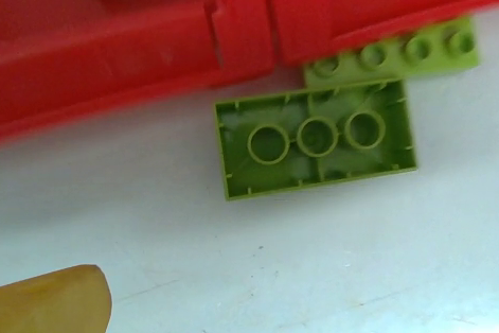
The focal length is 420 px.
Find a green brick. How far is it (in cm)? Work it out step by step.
Location: (302, 139)
Endpoints: (220, 151), (409, 124)
Apparent size = sqrt((409 - 220)^2 + (151 - 124)^2) = 191 px
Actual size: about 6.3 cm
Distance = focal length * actual size / apparent size = 420 * 6.3 / 191 = 13.9 cm
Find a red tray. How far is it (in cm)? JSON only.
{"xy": [333, 4], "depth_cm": 11.9}
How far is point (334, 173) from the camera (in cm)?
13.8
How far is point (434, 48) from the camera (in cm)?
14.5
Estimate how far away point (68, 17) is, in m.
0.145
